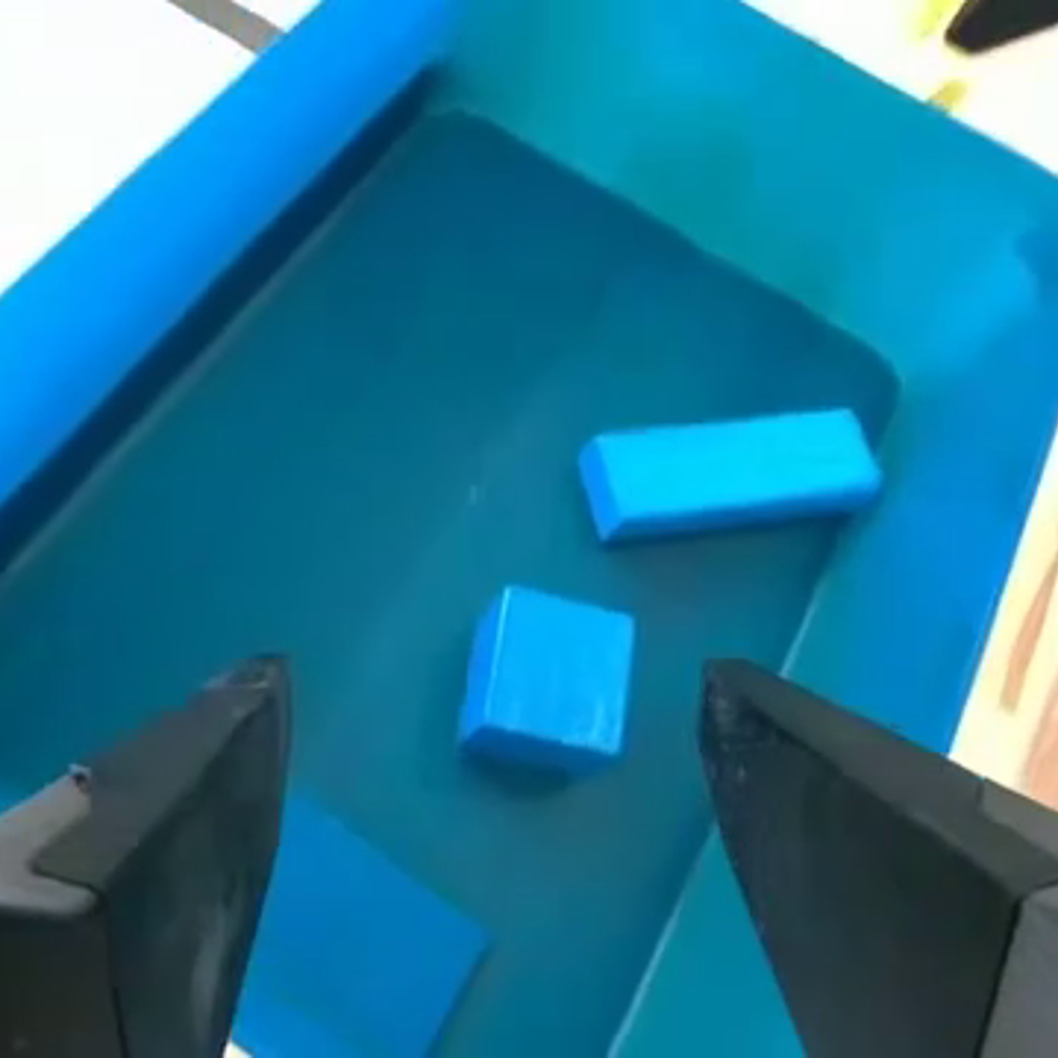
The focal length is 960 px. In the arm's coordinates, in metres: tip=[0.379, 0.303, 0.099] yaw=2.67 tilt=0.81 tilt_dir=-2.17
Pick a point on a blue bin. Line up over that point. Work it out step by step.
Blue bin: pixel (527, 224)
Where the gripper would land: (411, 842)
Offset right in the picture ≈ 0.033 m
Offset up in the picture ≈ 0.174 m
Picture right, in the arm's axes = (cos(yaw), sin(yaw)) = (cos(2.67), sin(2.67)) = (-0.891, 0.454)
Picture up, in the arm's axes = (-sin(yaw), cos(yaw)) = (-0.454, -0.891)
Move = offset right · picture right + offset up · picture up = 0.033 · (-0.891, 0.454) + 0.174 · (-0.454, -0.891) = (-0.108, -0.140) m
New position = tip + move = (0.379, 0.303) + (-0.108, -0.140) = (0.271, 0.163) m
Distance to move = √((-0.108)² + (-0.140)²) = 0.177 m
Lined up before the move (within 0.02 m)? 0.177 ≥ 0.02, so no
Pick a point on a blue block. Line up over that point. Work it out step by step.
Blue block: pixel (709, 474)
Where the gripper would land: (411, 842)
Offset right in the picture ≈ 0.072 m
Offset up in the picture ≈ 0.086 m
Picture right, in the arm's axes = (cos(yaw), sin(yaw)) = (cos(2.67), sin(2.67)) = (-0.891, 0.454)
Picture up, in the arm's axes = (-sin(yaw), cos(yaw)) = (-0.454, -0.891)
Move = offset right · picture right + offset up · picture up = 0.072 · (-0.891, 0.454) + 0.086 · (-0.454, -0.891) = (-0.103, -0.044) m
New position = tip + move = (0.379, 0.303) + (-0.103, -0.044) = (0.276, 0.259) m
Distance to move = √((-0.103)² + (-0.044)²) = 0.112 m
Lined up before the move (within 0.02 m)? 0.112 ≥ 0.02, so no
